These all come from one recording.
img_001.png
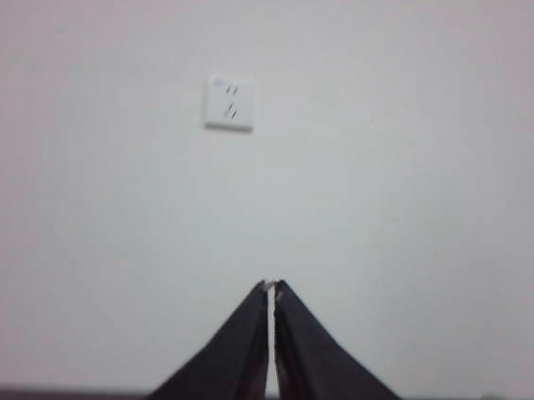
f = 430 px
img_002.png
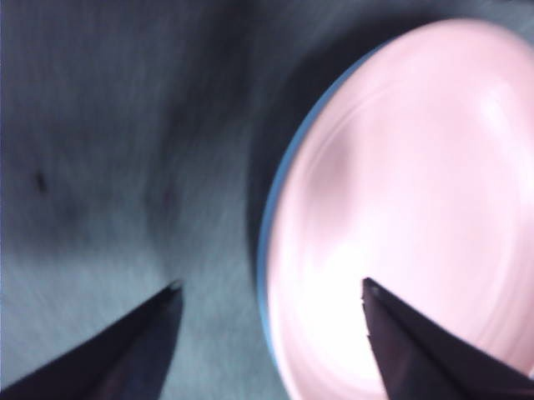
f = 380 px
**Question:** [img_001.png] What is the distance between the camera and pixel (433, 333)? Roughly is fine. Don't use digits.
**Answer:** Thirty-two inches

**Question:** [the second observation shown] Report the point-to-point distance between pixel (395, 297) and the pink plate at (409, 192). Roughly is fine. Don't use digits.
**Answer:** Four inches

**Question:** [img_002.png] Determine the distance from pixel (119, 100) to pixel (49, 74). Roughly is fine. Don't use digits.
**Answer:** One inch

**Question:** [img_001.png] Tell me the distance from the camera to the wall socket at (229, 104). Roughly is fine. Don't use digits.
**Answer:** Twenty-nine inches

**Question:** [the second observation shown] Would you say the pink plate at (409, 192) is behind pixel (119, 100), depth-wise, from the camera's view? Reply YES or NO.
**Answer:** YES

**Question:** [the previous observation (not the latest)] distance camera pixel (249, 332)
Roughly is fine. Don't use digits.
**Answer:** Four inches

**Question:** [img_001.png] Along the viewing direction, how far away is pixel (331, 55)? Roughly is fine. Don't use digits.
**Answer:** Thirty-one inches

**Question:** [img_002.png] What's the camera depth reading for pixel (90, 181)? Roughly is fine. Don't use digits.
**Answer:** Six inches

